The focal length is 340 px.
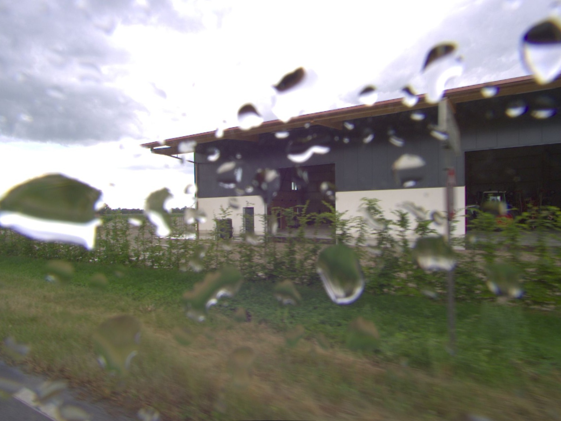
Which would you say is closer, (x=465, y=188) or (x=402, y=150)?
(x=465, y=188)

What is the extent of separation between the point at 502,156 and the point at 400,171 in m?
23.0

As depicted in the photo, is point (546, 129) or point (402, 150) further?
point (402, 150)

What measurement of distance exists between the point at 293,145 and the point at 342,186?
498 centimetres

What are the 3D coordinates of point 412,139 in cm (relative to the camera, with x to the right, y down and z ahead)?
(828, -429, 2198)

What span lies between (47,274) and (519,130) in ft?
75.3

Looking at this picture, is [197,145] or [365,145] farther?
[197,145]

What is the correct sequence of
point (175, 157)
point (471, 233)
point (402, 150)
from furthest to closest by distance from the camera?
1. point (175, 157)
2. point (402, 150)
3. point (471, 233)

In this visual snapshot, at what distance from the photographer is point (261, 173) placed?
27616mm

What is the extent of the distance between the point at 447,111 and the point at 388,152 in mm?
20218

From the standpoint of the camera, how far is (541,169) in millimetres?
36497

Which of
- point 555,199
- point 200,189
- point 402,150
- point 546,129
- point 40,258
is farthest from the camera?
point 555,199

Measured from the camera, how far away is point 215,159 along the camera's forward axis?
98.7 ft

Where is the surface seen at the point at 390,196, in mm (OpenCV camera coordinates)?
(7165, -853, 22692)

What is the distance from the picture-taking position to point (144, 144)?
88.6 feet

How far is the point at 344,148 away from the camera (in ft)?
79.5

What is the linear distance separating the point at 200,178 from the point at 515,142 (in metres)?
23.3

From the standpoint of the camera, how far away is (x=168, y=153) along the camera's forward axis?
28.3 metres

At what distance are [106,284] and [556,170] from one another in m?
42.7

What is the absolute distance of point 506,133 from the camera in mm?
19550

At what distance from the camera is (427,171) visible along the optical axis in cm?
2157

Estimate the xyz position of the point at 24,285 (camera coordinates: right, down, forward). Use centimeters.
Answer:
(-647, 181, 847)

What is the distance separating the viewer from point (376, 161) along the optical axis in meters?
23.1
